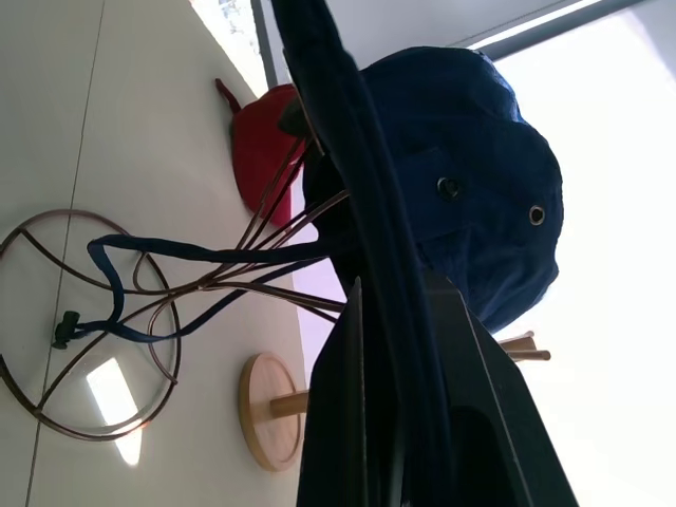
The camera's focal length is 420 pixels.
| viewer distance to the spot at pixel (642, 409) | 59.3 centimetres. |
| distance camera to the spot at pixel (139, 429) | 29.8 centimetres. |
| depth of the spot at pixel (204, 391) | 38.8 centimetres. |
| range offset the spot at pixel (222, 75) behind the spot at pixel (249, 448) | 30.2 centimetres. |
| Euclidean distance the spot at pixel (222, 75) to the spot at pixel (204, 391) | 56.2 centimetres. |
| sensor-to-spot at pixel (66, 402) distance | 25.1 centimetres. |
